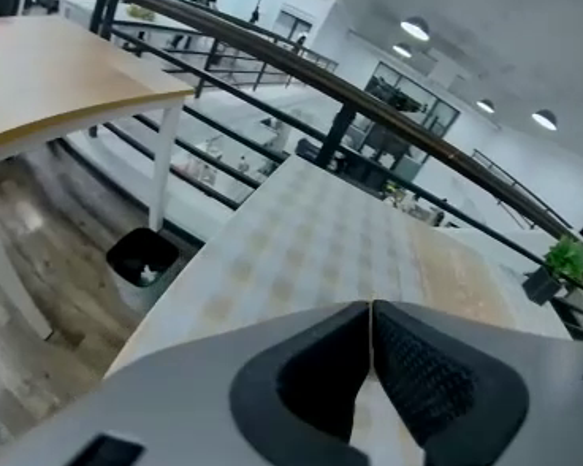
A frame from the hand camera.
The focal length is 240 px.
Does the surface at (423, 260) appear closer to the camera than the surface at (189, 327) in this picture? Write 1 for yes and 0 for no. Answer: 0
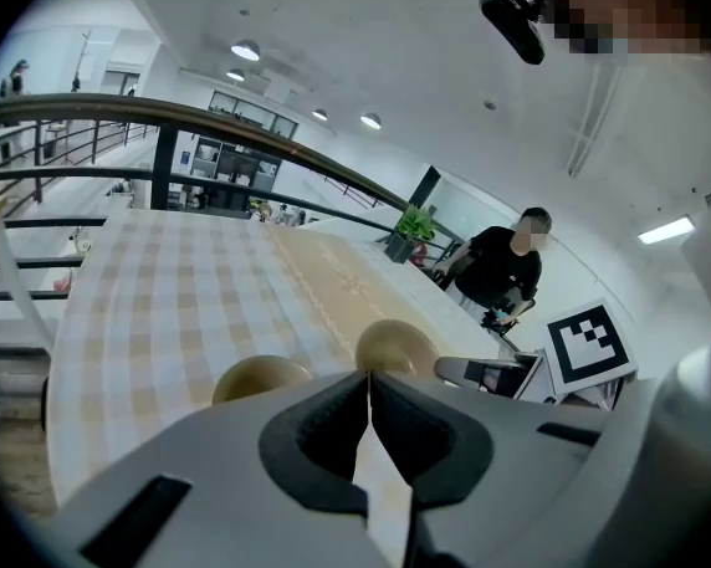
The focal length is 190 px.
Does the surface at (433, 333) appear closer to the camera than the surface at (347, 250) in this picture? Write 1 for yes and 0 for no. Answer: 1
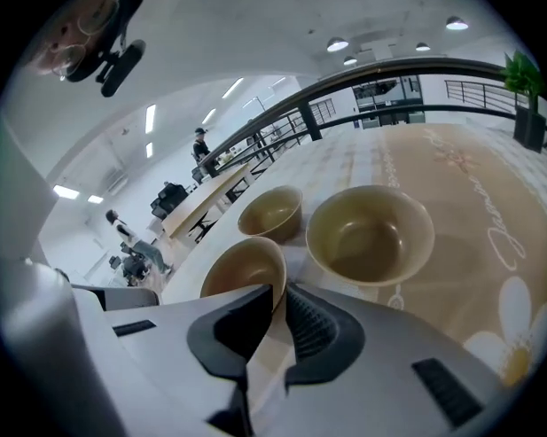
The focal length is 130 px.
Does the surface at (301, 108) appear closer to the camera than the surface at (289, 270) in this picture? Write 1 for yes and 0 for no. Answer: 0
